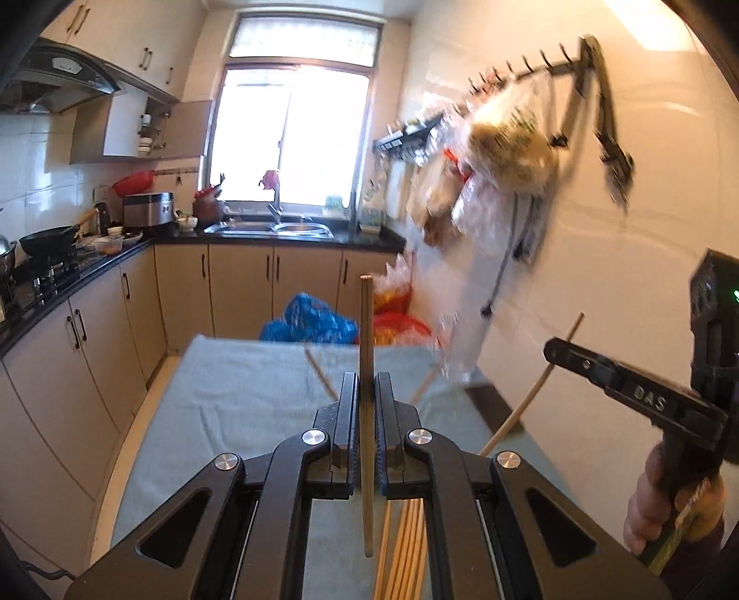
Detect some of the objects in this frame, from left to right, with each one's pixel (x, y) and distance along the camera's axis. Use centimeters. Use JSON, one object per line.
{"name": "silver rice cooker", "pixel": [146, 210], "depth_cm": 111.1}
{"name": "metal kitchen sink", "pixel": [235, 228], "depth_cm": 152.8}
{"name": "blue plastic bag", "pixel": [307, 318], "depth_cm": 100.5}
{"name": "clear plastic bag", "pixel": [392, 291], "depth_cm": 136.2}
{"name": "clear plastic bag", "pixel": [482, 212], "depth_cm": 74.1}
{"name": "clear plastic bag", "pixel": [507, 144], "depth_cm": 50.0}

